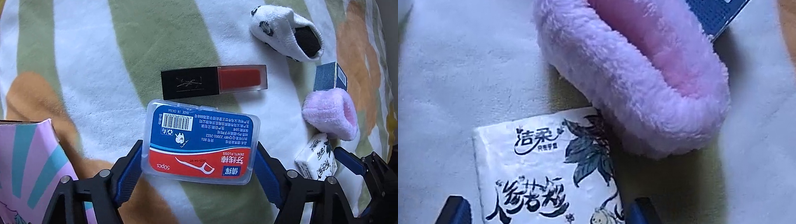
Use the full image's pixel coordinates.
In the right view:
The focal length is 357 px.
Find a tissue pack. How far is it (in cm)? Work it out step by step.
Location: (552, 207)
Endpoints: (482, 216), (619, 193)
Apparent size = sqrt((619 - 482)^2 + (216 - 193)^2) = 139 px
Actual size: about 4.2 cm
Depth = focal length * actual size / apparent size = 357 * 4.2 / 139 = 10.8 cm
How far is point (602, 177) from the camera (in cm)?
10.6
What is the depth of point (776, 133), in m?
0.116
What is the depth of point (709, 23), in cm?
10.7
